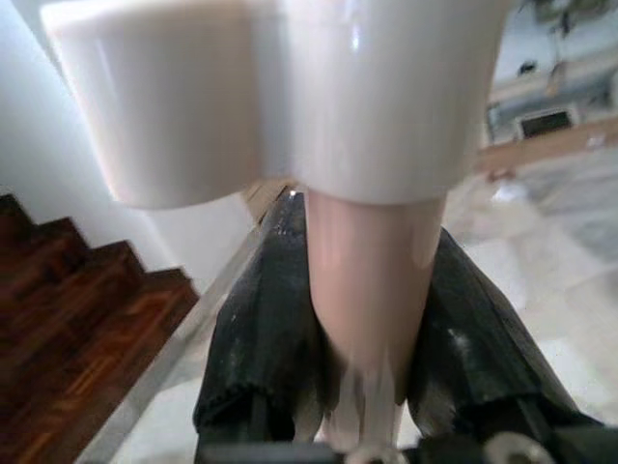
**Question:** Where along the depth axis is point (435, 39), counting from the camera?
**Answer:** 2.0 in.

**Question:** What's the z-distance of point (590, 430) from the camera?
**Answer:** 2.6 in.

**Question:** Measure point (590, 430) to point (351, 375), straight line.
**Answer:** 1.6 in.

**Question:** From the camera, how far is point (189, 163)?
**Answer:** 2.6 in.

